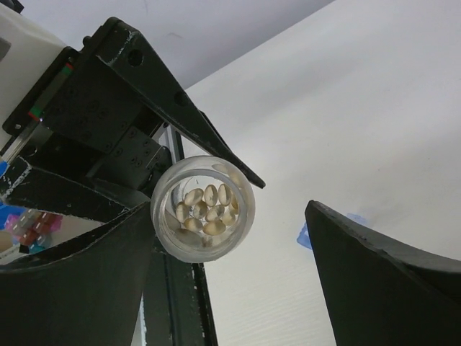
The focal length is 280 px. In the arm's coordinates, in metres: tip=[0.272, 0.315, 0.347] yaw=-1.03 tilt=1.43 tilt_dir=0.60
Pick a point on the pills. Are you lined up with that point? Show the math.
Pills: at (206, 209)
Going straight down, the gripper lands at: (328, 286)
Offset right in the picture ≈ 0.004 m
Offset up in the picture ≈ -0.015 m (measured in the arm's xy plane; from this camera angle, the point appears above the landing spot)
Picture right, in the arm's axes = (cos(yaw), sin(yaw)) = (cos(-1.03), sin(-1.03)) = (0.515, -0.857)
Picture up, in the arm's axes = (-sin(yaw), cos(yaw)) = (0.857, 0.515)
Move = offset right × picture right + offset up × picture up = 0.004 × (0.515, -0.857) + (-0.015) × (0.857, 0.515) = (-0.011, -0.011) m
Goal = tip + move = (0.272, 0.315) + (-0.011, -0.011) = (0.261, 0.304) m
Distance to move = √((-0.011)² + (-0.011)²) = 0.016 m
Lined up (within 0.02 m)? 0.016 < 0.02, so yes
